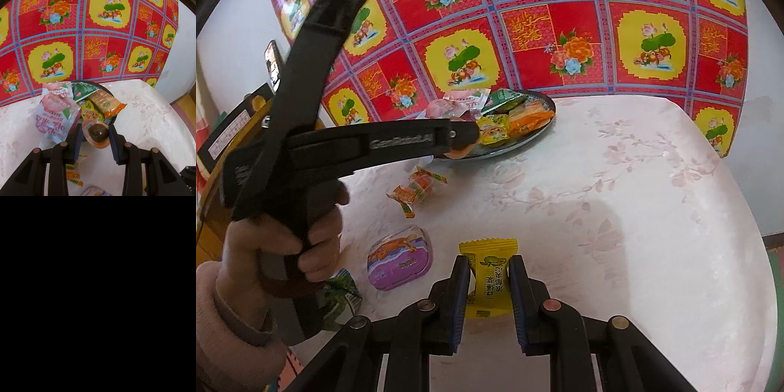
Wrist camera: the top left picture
the egg pack near (97,133) depth (from camera) = 0.108 metres
the plate near (114,119) range from camera = 0.174 metres
additional distance the spot at pixel (92,164) beyond the spot at pixel (77,148) = 0.046 metres
the spot at pixel (49,62) observed depth = 0.189 metres
estimated depth of the spot at pixel (132,27) = 0.195 metres
larger camera distance the spot at pixel (106,52) or the spot at pixel (36,63) = the spot at pixel (106,52)
the spot at pixel (132,27) / the egg pack near (97,133) distance = 0.281 metres
the spot at pixel (67,73) camera range = 0.233 metres
